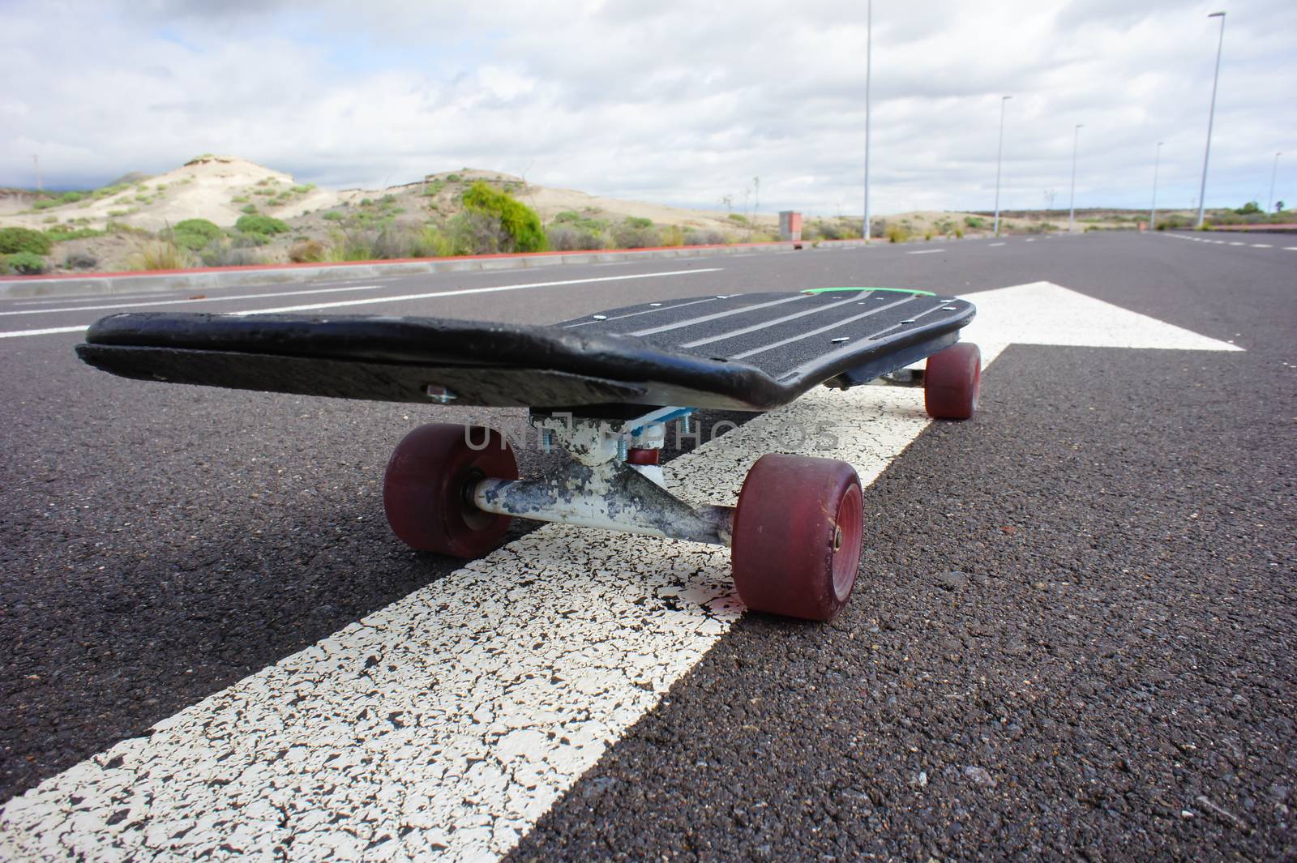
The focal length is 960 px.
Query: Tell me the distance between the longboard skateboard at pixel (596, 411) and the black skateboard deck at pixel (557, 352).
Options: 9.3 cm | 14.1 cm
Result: 9.3 cm
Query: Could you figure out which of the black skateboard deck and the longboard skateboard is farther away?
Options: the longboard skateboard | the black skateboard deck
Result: the longboard skateboard
